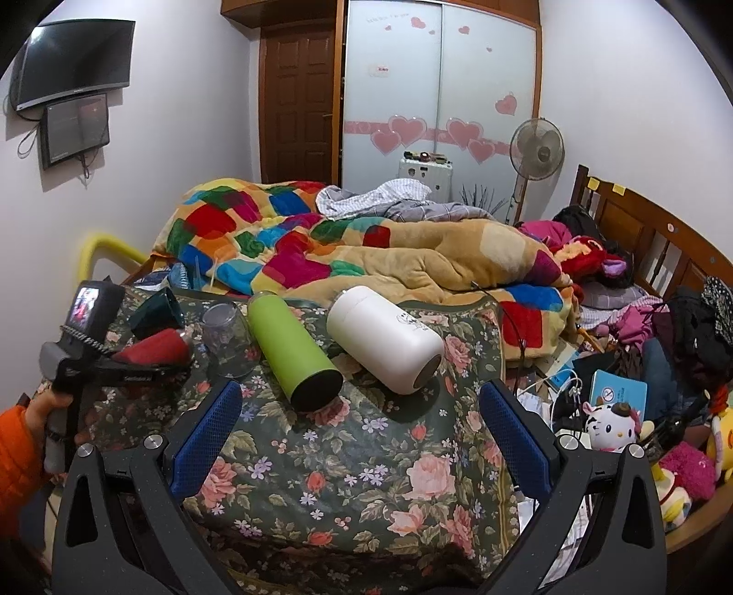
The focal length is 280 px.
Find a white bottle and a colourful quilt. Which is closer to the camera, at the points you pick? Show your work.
White bottle: pixel (403, 352), depth ≈ 29.1 cm
Colourful quilt: pixel (250, 236), depth ≈ 86.8 cm
Depths: 29.1 < 86.8
Closer: white bottle
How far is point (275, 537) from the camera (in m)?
0.197
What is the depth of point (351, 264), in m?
0.751
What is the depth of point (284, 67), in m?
2.016
